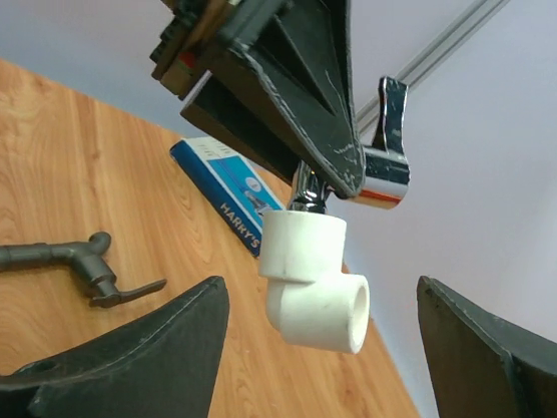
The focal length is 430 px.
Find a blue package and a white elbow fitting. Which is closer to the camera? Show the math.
Blue package: pixel (219, 170), depth ≈ 61.0 cm
White elbow fitting: pixel (317, 301), depth ≈ 17.4 cm
Comparison: 17.4 < 61.0
Closer to the camera: white elbow fitting
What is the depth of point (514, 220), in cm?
66.2
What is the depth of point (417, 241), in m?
0.753
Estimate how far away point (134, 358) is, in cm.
8.1
